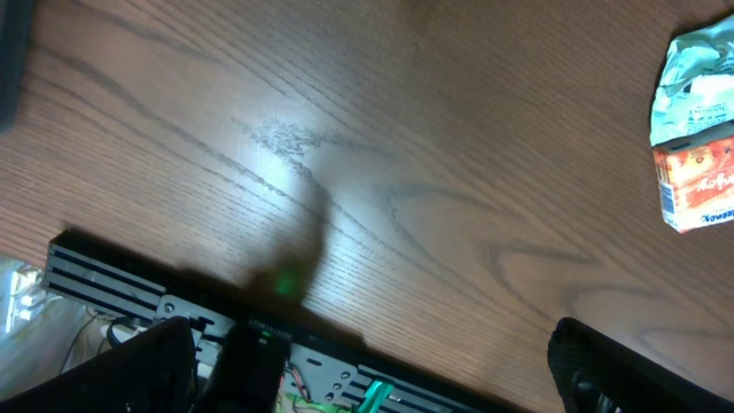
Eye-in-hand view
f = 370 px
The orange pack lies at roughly 27.2 centimeters from the camera.
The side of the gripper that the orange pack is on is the right.
